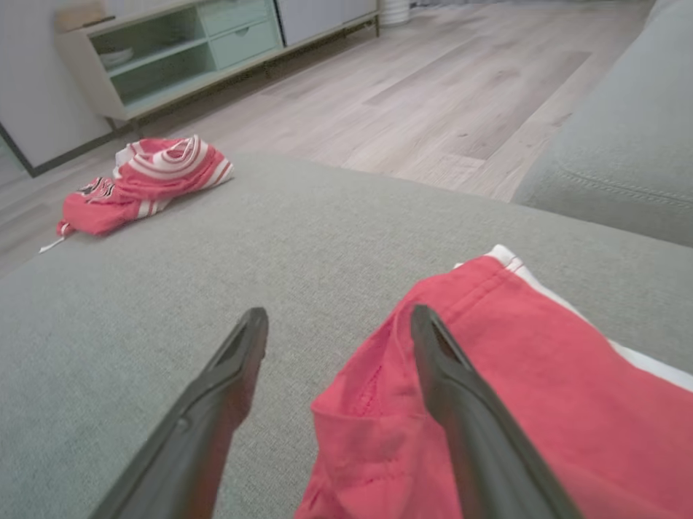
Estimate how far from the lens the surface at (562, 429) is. ~0.126 m
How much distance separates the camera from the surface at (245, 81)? ~2.423 m
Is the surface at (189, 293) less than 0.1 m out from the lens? No
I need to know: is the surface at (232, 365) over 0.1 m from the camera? No
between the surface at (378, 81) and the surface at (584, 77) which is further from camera The surface at (378, 81)
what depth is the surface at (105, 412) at ~0.217 m
